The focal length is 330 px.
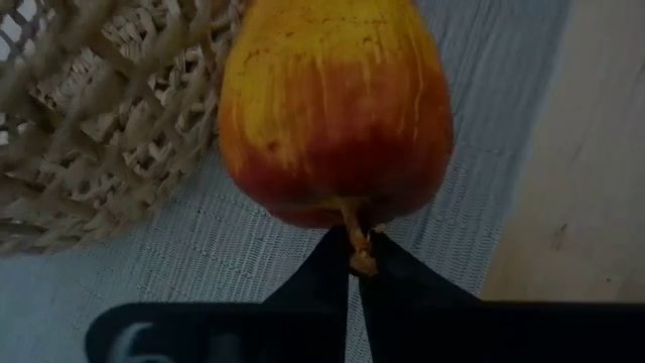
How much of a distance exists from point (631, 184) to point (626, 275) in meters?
0.03

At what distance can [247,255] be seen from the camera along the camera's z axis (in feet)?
0.52

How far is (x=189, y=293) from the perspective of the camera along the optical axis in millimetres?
168

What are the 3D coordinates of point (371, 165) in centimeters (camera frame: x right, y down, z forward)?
(1.2, -0.5, 8.4)

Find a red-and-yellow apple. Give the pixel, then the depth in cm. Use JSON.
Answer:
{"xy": [333, 111], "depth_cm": 8.1}

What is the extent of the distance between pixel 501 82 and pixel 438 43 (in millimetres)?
32

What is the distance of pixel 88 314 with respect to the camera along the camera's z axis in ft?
0.63

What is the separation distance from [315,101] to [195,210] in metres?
0.12

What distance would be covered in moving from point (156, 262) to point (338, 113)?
0.498 ft

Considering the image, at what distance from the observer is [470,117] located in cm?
13.1

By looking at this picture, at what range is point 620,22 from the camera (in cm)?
11.7

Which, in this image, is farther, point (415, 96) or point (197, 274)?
point (197, 274)

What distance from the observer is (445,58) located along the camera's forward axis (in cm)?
13.9

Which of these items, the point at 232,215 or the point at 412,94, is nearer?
the point at 412,94

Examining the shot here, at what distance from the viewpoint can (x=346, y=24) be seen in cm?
8.3

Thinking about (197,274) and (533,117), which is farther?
(197,274)

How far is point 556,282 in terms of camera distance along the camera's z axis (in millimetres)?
111

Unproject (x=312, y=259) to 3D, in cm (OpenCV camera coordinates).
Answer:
(-0.3, 1.8, 7.8)
